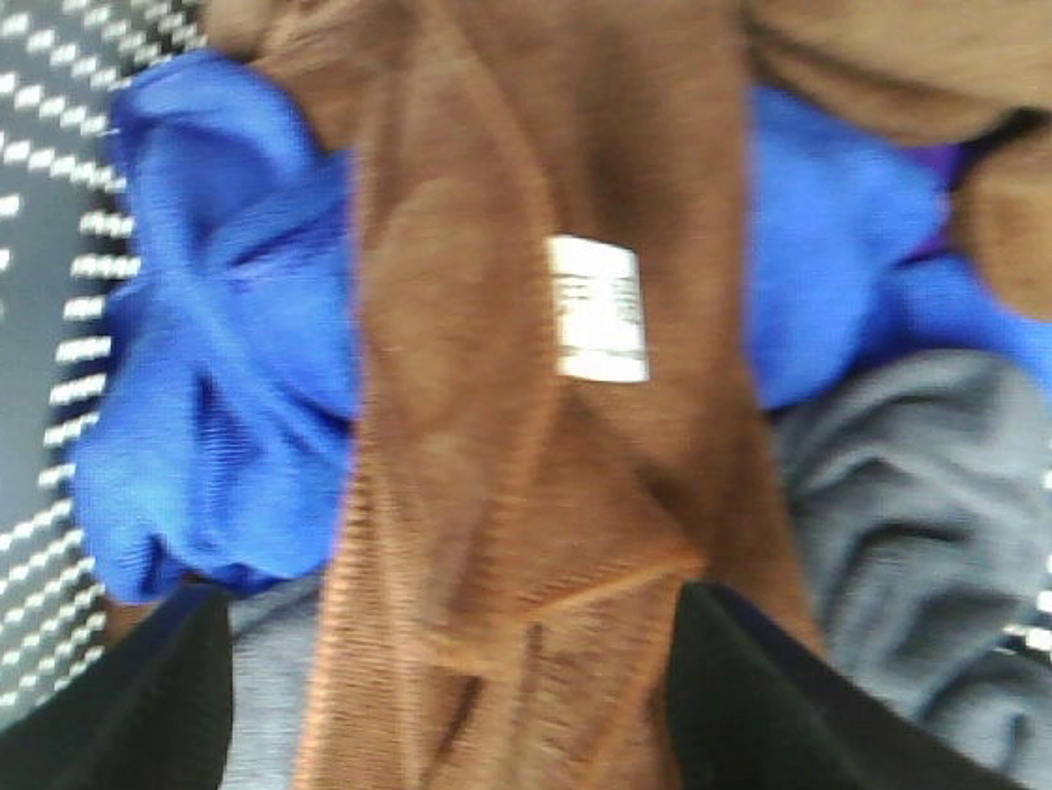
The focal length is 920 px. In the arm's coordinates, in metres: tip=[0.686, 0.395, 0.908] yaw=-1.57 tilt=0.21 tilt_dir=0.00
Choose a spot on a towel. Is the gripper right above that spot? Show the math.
Towel: pixel (488, 488)
Spot straight below the gripper: (444, 579)
Error right in the picture: about 0.007 m
Error up in the picture: about 0.014 m
Picture right, in the arm's axes = (cos(yaw), sin(yaw)) = (cos(-1.57), sin(-1.57)) = (0.001, -1.000)
Picture up, in the arm's axes = (-sin(yaw), cos(yaw)) = (1.000, 0.001)
Move = error right * picture right + error up * picture up = 0.007 * (0.001, -1.000) + 0.014 * (1.000, 0.001) = (0.014, -0.007) m
Target = tip + move = (0.686, 0.395) + (0.014, -0.007) = (0.700, 0.388) m
Length of the move = sqrt(0.014^2 + (-0.007)^2) = 0.016 m
Lined up (within 0.02 m)? 0.016 < 0.02, so yes
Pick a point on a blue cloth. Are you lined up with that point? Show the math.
Blue cloth: pixel (218, 415)
Spot straight below the gripper: (444, 579)
Error right in the picture: about -0.052 m
Error up in the picture: about 0.014 m
Picture right, in the arm's axes = (cos(yaw), sin(yaw)) = (cos(-1.57), sin(-1.57)) = (0.001, -1.000)
Picture up, in the arm's axes = (-sin(yaw), cos(yaw)) = (1.000, 0.001)
Move = error right * picture right + error up * picture up = -0.052 * (0.001, -1.000) + 0.014 * (1.000, 0.001) = (0.014, 0.052) m
Target = tip + move = (0.686, 0.395) + (0.014, 0.052) = (0.700, 0.447) m
Length of the move = sqrt(0.014^2 + 0.052^2) = 0.054 m
Lined up (within 0.02 m)? 0.054 >= 0.02, so no
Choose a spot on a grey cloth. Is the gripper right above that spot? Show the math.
Grey cloth: pixel (921, 509)
Spot straight below the gripper: (444, 579)
Error right in the picture: about 0.117 m
Error up in the picture: about -0.006 m (as if seen from straight overhead; perspective puts the point's pixel above the landing spot)
Picture right, in the arm's axes = (cos(yaw), sin(yaw)) = (cos(-1.57), sin(-1.57)) = (0.001, -1.000)
Picture up, in the arm's axes = (-sin(yaw), cos(yaw)) = (1.000, 0.001)
Move = error right * picture right + error up * picture up = 0.117 * (0.001, -1.000) + (-0.006) * (1.000, 0.001) = (-0.006, -0.117) m
Target = tip + move = (0.686, 0.395) + (-0.006, -0.117) = (0.680, 0.278) m
Length of the move = sqrt((-0.006)^2 + (-0.117)^2) = 0.117 m
Lined up (within 0.02 m)? 0.117 >= 0.02, so no
